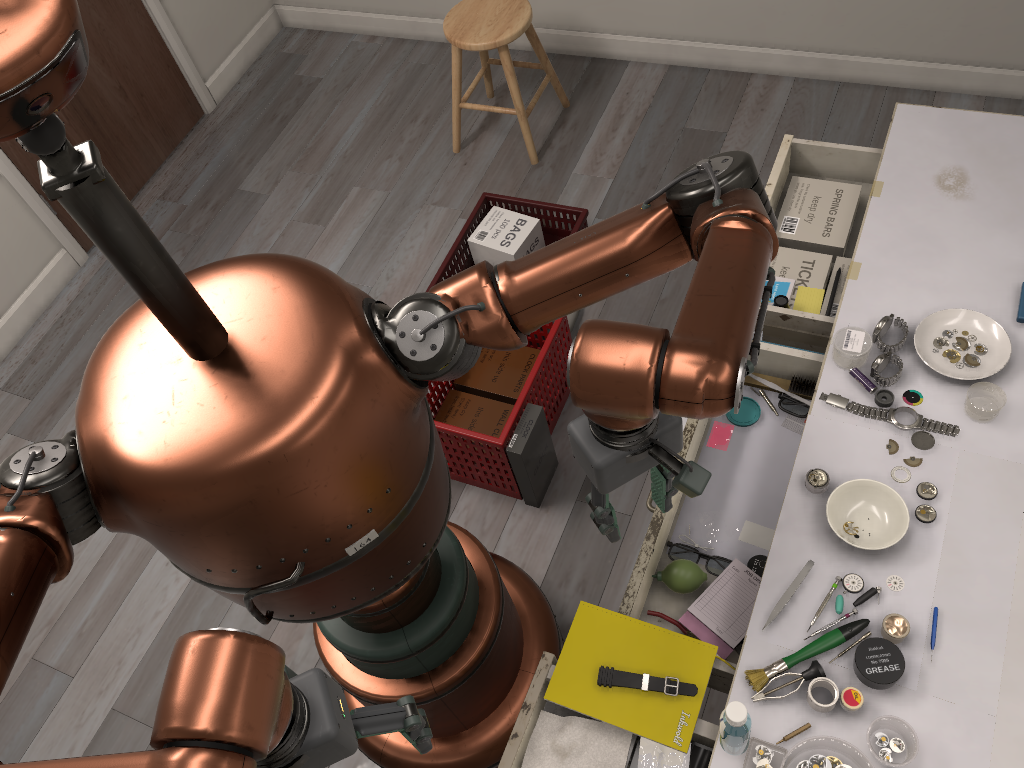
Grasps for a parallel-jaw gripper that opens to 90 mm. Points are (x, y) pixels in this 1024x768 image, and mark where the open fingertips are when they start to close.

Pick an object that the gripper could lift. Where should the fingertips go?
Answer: [[794, 486], [838, 481]]

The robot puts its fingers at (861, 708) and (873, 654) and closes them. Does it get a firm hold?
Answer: No

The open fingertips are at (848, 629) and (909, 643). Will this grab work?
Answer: No

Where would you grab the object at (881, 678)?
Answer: [[846, 650], [908, 683]]

